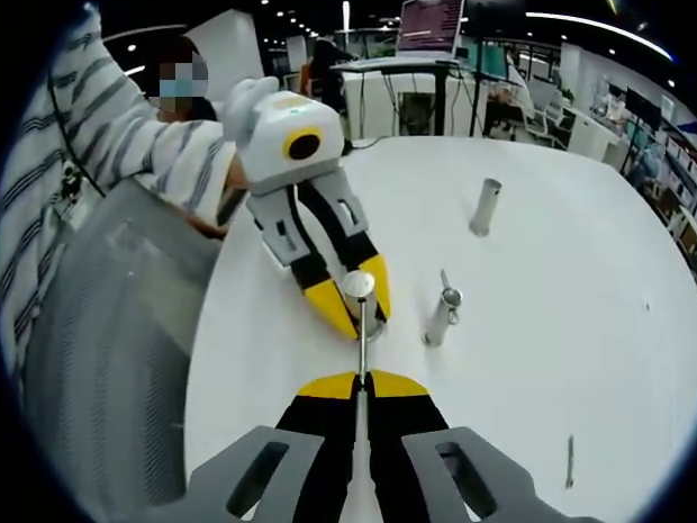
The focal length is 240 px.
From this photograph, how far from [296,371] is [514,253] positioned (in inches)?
9.75

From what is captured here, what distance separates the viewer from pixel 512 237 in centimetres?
23.3

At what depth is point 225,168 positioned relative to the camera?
0.19 metres

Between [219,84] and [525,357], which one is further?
[219,84]

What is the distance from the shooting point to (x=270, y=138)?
0.413 feet

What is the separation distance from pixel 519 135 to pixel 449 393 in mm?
2925

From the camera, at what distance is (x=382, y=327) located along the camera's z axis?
0.18m

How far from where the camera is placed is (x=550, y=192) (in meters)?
0.29

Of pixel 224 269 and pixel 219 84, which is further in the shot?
pixel 219 84

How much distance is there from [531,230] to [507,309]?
13.7cm

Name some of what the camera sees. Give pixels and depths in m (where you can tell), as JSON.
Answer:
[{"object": "cotter pin", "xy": [362, 350]}, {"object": "upright metal pin", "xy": [362, 299], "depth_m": 0.136}]

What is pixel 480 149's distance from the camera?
0.40m

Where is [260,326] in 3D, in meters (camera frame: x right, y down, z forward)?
(-0.079, 0.058, 0.198)

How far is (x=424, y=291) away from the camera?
0.20 m

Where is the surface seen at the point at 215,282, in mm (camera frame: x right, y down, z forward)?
(-151, 23, 239)

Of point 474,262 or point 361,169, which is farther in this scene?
point 361,169

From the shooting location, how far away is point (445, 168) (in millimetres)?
344

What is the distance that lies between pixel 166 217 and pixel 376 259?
245 millimetres
